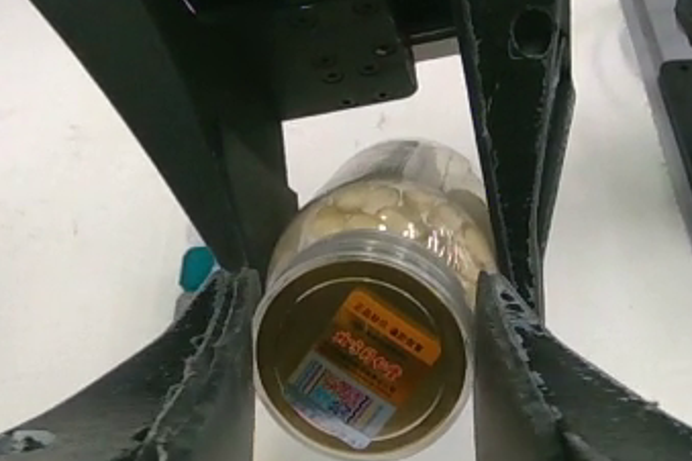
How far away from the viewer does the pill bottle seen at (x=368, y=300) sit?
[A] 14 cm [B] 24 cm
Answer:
A
